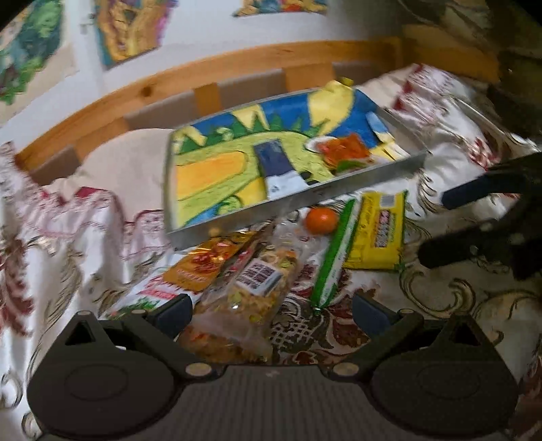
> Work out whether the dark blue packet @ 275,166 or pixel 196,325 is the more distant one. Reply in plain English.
Measured from the camera, the farther of the dark blue packet @ 275,166 and pixel 196,325 is the dark blue packet @ 275,166.
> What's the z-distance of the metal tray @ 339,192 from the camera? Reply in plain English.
The camera sees the metal tray @ 339,192 at a depth of 28.7 cm.
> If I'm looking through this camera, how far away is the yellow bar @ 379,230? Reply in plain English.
The image puts the yellow bar @ 379,230 at a depth of 23.3 cm.
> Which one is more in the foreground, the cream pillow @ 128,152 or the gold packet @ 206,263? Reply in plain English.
Of the cream pillow @ 128,152 and the gold packet @ 206,263, the camera is closer to the gold packet.
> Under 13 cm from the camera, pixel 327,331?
no
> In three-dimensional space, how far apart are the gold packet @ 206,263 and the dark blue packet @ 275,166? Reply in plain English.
The gold packet @ 206,263 and the dark blue packet @ 275,166 are 15.0 cm apart.
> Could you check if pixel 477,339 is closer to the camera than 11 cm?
yes
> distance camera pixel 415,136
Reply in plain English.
Pixel 415,136 is at a depth of 29.8 cm.
